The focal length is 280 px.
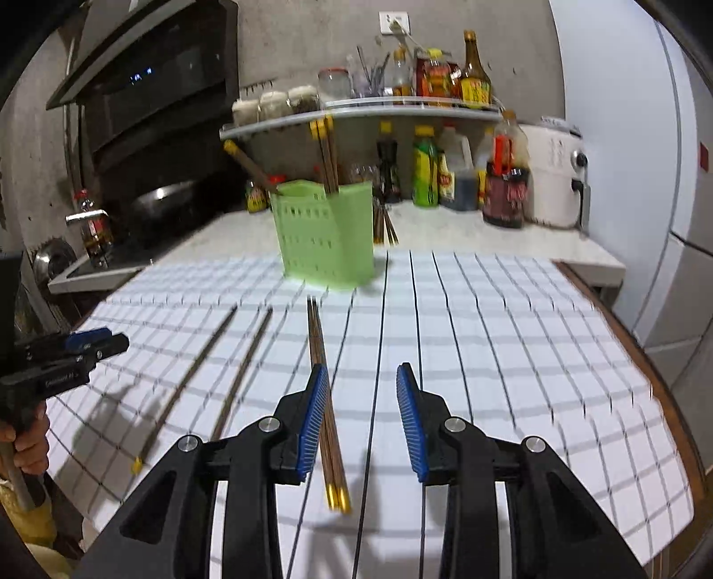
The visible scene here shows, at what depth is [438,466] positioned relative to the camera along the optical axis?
63 mm

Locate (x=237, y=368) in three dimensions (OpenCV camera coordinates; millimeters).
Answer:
(-129, 67, 263)

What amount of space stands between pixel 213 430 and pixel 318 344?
139 millimetres

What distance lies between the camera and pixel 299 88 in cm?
57.5

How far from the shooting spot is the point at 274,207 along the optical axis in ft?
1.21

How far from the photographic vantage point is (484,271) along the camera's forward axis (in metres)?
0.41

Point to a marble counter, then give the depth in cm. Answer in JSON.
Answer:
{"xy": [468, 232], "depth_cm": 56.6}

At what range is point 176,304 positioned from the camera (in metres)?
0.37

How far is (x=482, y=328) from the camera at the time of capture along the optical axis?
29.1 cm

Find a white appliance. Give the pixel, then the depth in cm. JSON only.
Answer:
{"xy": [555, 174], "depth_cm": 51.3}

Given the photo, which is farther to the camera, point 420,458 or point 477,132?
point 477,132

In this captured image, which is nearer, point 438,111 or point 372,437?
point 372,437

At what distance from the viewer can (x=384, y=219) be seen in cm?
64.6

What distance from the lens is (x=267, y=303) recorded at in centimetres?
36.0

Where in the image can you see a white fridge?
(646,156)

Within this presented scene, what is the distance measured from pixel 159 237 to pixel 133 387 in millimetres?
666

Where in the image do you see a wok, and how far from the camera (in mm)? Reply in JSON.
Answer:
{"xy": [156, 201], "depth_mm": 608}

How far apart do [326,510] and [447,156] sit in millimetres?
802

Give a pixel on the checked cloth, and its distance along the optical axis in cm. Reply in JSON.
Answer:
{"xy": [490, 339], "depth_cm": 27.4}

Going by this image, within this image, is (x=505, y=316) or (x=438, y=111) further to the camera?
(x=438, y=111)

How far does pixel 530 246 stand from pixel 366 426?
1.694 ft

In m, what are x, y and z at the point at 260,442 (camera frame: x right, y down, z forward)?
(-0.028, 0.039, 0.068)

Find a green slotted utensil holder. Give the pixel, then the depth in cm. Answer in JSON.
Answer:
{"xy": [324, 232], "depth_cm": 34.4}
